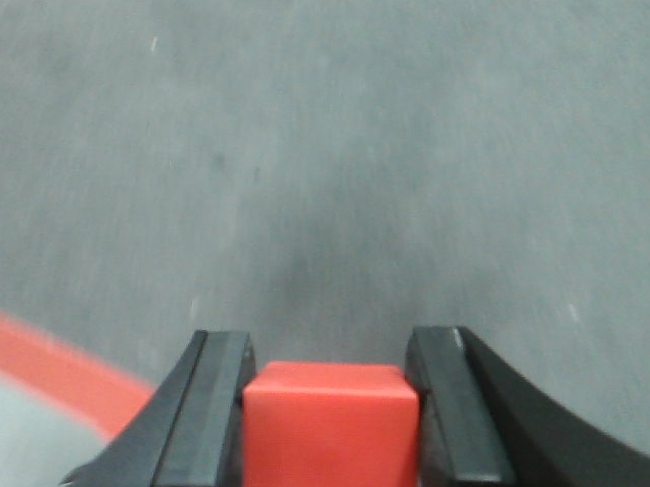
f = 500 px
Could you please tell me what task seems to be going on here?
A gripper seems to be holding or grasping a red block-like object.
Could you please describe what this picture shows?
A red block-like object sits between two dark gripper fingers above a plain grey surface, with a red stripe and a paler area at the lower left.
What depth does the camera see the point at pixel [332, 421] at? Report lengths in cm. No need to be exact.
10 cm
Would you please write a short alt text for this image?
Red block-like object between dark gripper fingers over a grey surface.
